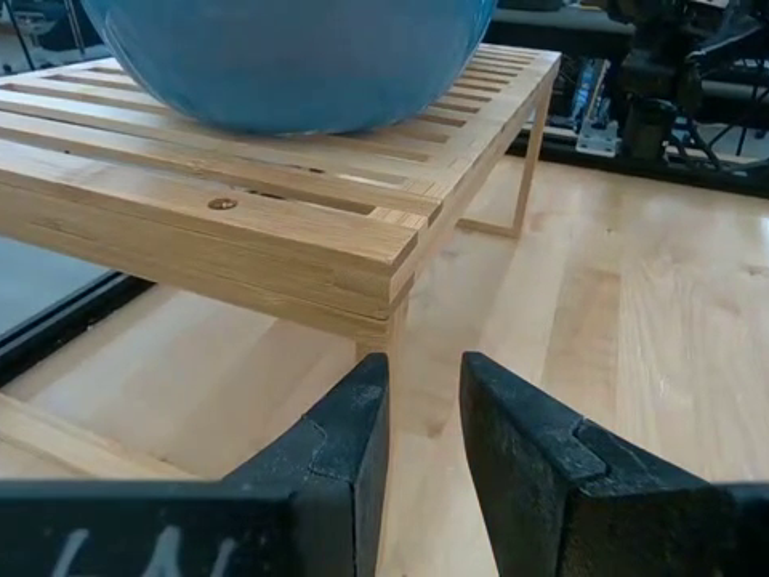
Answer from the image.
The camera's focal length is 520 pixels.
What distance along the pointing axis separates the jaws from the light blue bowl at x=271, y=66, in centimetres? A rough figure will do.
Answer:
around 9 cm
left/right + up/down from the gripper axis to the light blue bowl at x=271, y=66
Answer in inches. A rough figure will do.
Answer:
left by 2 in, then up by 3 in
